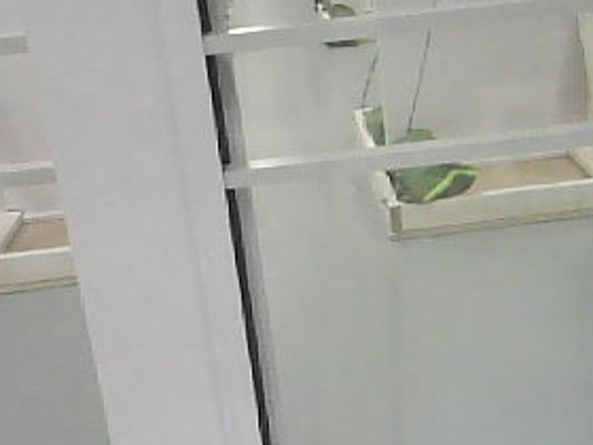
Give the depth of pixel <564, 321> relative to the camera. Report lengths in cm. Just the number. 56.6
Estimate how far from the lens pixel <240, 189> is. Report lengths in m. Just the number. 0.534
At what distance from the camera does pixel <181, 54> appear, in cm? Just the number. 50.4
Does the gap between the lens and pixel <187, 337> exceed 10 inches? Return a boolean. True
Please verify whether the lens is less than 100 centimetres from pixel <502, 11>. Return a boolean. True
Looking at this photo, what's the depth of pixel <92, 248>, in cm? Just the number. 53.1
